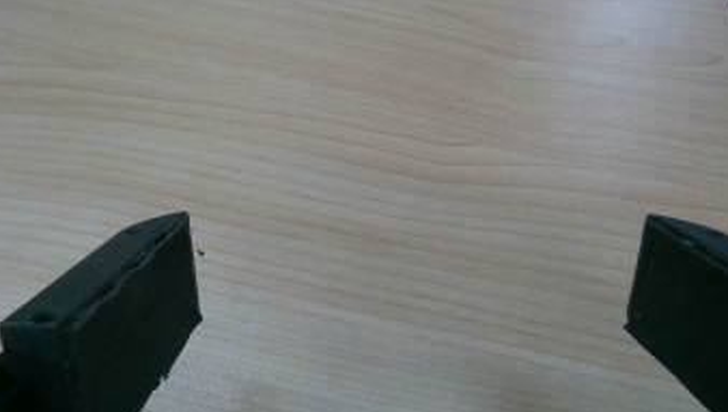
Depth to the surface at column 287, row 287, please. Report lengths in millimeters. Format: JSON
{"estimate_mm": 132}

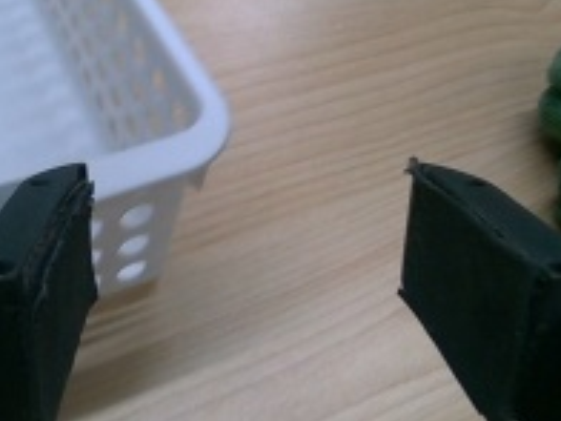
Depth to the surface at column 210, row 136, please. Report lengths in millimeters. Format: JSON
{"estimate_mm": 144}

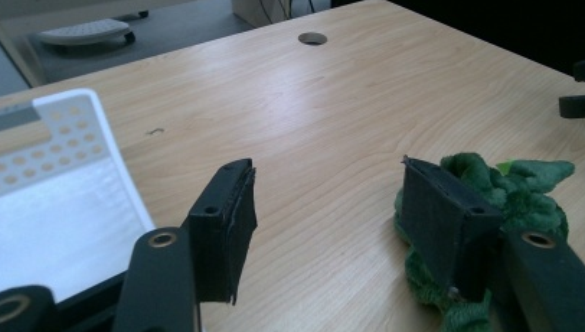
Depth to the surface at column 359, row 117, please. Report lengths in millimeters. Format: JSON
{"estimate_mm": 376}

